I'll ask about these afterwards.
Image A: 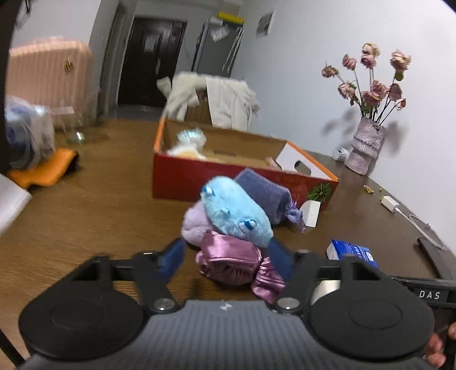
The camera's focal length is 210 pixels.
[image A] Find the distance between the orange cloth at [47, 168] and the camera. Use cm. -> 26.8
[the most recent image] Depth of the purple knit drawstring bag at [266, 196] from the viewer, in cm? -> 27.4
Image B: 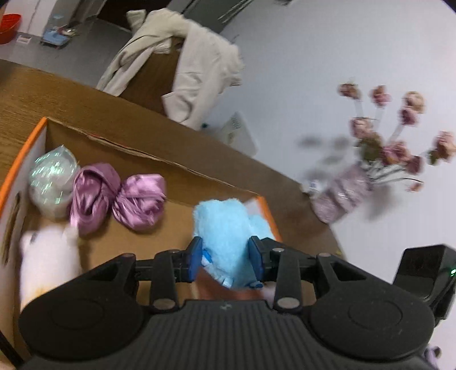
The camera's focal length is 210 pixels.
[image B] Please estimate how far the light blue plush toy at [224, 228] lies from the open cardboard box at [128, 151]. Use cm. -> 14.9
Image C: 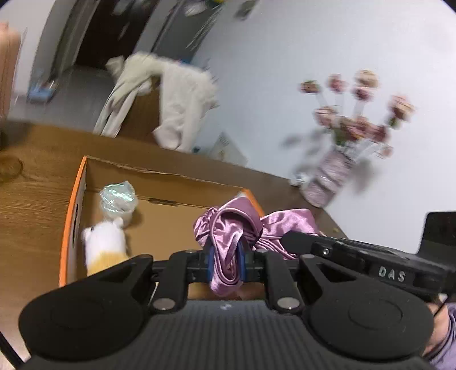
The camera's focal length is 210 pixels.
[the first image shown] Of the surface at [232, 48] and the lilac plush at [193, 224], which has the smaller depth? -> lilac plush at [193, 224]
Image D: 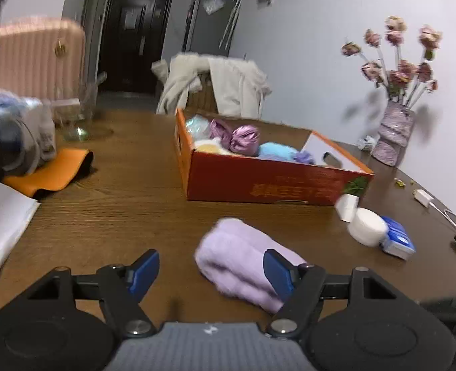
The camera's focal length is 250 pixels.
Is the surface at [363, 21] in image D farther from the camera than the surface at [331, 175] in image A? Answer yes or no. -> yes
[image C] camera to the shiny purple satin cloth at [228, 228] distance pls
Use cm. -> 15.9
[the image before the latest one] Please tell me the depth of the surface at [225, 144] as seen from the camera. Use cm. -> 157.0
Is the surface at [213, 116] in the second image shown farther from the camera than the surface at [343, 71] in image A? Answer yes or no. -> yes
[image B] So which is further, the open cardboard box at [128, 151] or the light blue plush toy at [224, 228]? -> open cardboard box
